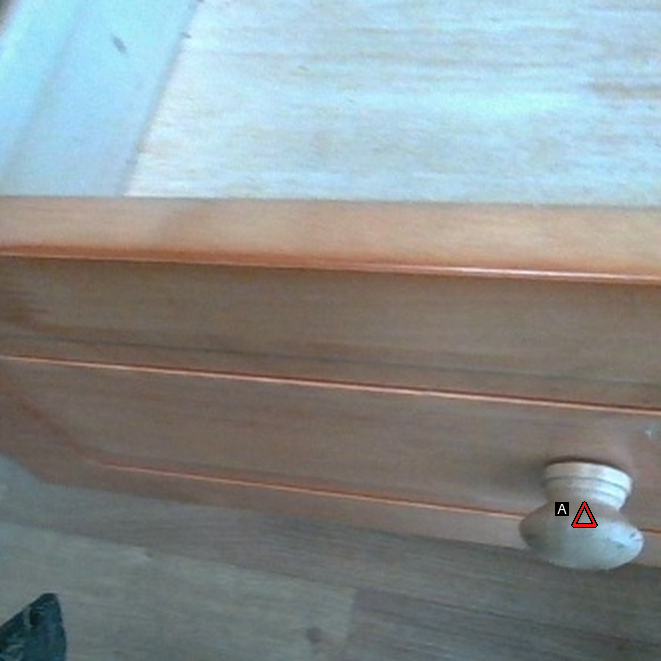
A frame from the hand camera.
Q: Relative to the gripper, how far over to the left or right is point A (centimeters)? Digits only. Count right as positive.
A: +4.8
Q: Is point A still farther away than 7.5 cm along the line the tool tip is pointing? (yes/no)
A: no
